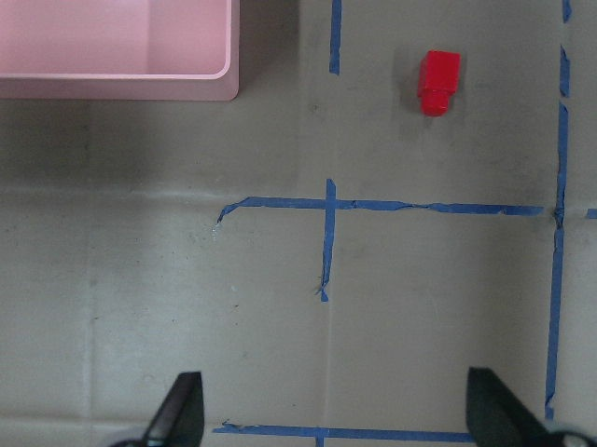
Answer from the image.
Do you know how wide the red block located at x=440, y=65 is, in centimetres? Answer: Around 3.7 cm across.
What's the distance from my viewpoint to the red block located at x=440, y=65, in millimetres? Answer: 415 mm.
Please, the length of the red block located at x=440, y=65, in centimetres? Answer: Roughly 6.0 cm at its longest.
